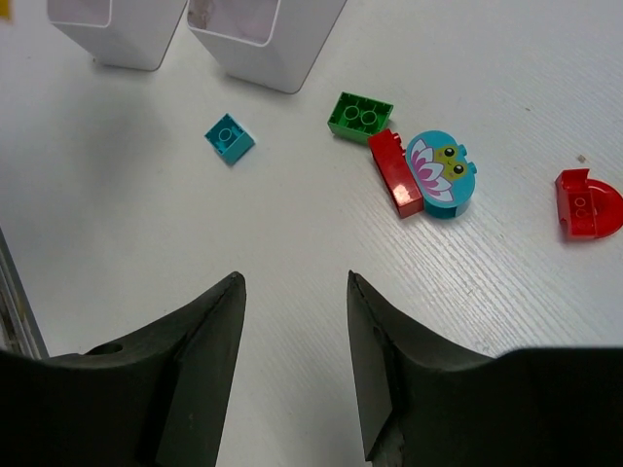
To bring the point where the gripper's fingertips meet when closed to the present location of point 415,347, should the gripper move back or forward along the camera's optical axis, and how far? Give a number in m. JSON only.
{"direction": "back", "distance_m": 0.071}

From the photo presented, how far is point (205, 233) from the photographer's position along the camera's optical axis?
36.1 cm

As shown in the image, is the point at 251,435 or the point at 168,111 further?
the point at 168,111

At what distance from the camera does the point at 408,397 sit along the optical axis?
0.06 m

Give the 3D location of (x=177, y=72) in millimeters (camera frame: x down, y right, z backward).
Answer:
(-186, -149, -421)

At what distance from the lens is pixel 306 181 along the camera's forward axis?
343 millimetres

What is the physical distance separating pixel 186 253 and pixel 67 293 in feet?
0.48

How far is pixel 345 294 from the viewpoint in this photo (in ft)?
1.01

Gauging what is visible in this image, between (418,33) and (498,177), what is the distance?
0.509 feet

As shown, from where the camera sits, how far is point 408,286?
0.971 ft

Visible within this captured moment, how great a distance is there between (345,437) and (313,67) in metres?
0.33

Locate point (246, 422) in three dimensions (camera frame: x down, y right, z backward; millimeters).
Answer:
(149, -53, -308)

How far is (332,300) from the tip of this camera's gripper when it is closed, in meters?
0.17

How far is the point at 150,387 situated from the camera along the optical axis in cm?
6.3

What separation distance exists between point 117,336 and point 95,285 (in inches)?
2.39

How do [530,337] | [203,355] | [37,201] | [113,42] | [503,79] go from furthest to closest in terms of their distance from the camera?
[37,201], [113,42], [503,79], [530,337], [203,355]

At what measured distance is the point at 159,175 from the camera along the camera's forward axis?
15.55 inches

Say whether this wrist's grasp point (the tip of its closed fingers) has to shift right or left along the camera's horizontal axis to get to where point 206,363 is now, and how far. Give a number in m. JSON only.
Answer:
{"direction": "left", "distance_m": 0.020}

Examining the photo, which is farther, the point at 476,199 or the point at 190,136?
the point at 190,136

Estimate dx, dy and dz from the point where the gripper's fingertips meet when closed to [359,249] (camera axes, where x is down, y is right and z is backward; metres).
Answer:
(-0.008, 0.046, -0.165)

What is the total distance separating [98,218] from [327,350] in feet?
0.93

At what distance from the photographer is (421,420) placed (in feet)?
0.19

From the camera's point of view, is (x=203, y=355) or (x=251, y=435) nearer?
(x=203, y=355)

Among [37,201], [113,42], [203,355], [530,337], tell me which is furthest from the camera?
[37,201]

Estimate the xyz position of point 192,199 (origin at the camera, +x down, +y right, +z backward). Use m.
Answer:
(-0.039, -0.118, -0.375)

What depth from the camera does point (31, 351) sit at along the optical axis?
390 mm
